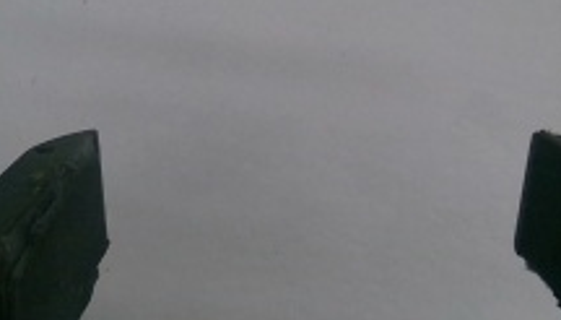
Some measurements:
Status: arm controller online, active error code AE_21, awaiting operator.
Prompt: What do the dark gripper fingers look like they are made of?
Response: They look like they are made of dark plastic or rubber, though it is hard to be certain.

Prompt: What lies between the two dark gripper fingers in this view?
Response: Only a bare, plain pale grey surface lies between them.

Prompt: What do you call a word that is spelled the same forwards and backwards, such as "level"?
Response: It is called a palindrome.

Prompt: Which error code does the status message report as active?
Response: The active error code is AE_21.

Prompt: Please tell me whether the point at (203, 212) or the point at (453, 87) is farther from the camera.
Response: point at (453, 87)

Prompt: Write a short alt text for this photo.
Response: Open dark gripper over an empty pale surface

